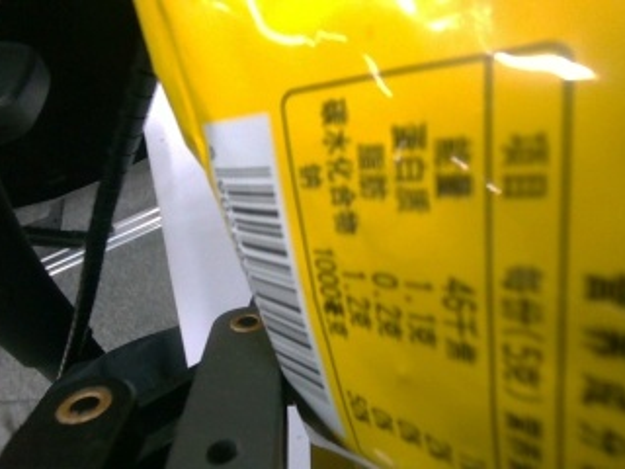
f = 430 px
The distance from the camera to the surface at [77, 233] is 122.9 cm.
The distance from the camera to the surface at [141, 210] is 128.7 cm.
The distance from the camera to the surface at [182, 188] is 26.2 cm.
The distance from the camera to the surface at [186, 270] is 22.2 cm.
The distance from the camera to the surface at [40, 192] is 121.9 cm.
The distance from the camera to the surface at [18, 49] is 23.9 cm.
